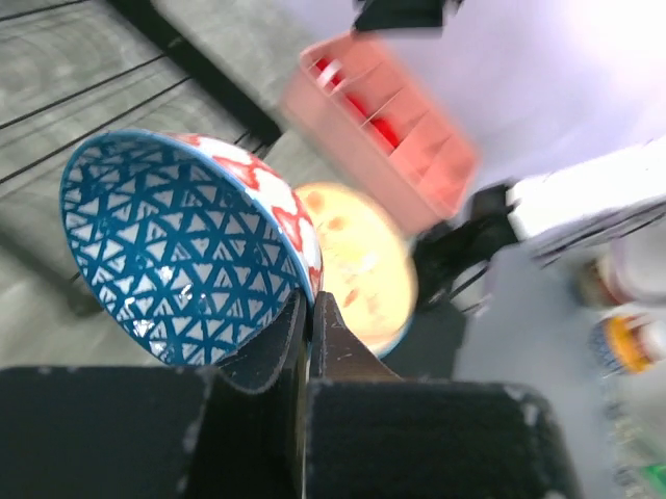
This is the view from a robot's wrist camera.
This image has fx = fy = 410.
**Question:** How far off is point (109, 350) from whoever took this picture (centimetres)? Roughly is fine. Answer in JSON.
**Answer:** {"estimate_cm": 32}

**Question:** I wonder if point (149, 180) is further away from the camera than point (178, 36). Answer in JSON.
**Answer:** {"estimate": false}

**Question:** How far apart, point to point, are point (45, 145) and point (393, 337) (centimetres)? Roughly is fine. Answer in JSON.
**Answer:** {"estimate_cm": 40}

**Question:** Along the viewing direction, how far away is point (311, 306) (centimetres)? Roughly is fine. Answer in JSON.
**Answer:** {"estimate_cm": 13}

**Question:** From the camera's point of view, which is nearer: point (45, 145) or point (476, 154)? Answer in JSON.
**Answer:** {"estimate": "point (45, 145)"}

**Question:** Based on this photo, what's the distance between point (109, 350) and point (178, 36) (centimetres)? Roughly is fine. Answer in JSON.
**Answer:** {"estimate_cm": 33}

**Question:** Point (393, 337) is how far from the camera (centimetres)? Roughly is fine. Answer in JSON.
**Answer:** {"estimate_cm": 47}

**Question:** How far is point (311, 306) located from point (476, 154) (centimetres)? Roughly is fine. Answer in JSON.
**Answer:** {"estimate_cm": 67}

